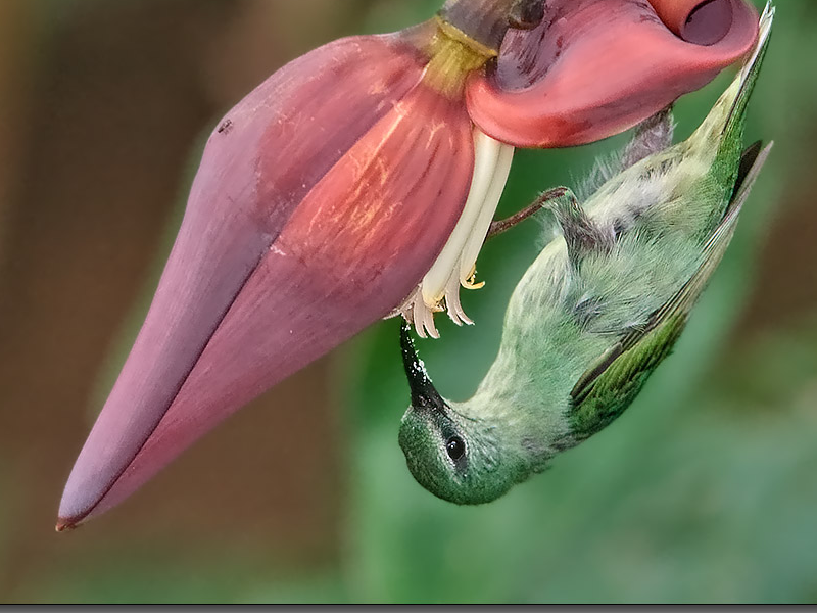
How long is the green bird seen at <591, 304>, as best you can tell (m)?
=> 0.119 m.
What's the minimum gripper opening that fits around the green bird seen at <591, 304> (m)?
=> 0.032 m.
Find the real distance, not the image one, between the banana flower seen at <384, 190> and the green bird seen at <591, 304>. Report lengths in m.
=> 0.071 m.
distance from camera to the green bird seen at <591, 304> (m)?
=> 0.309 m.
